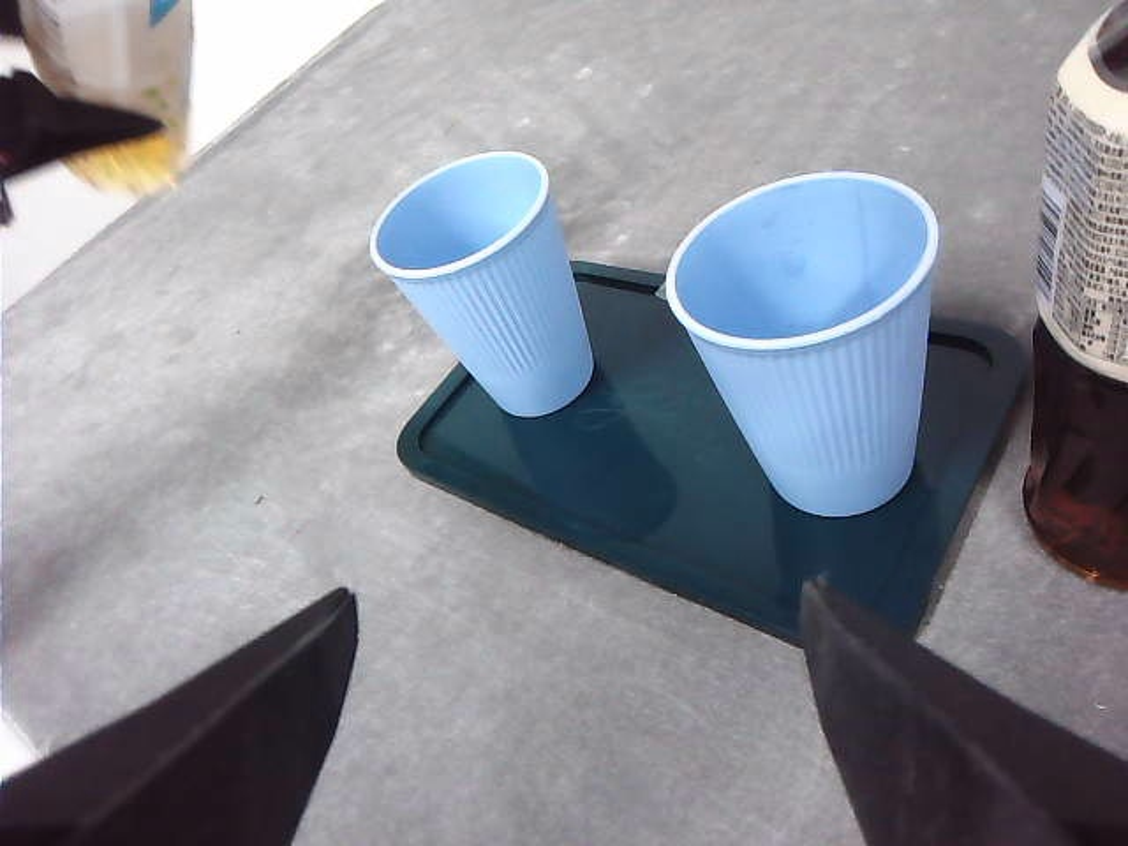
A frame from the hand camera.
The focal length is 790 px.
The breadth of the blue cup at (801, 286) is about 2.9 inches.
Looking through the camera, the tray is about 13.9 inches away.
Comparing the blue cup at (801, 286) and the bottle at (1076, 489), the more distant object is the blue cup.
The actual length of the blue cup at (801, 286) is close to 4.6 inches.
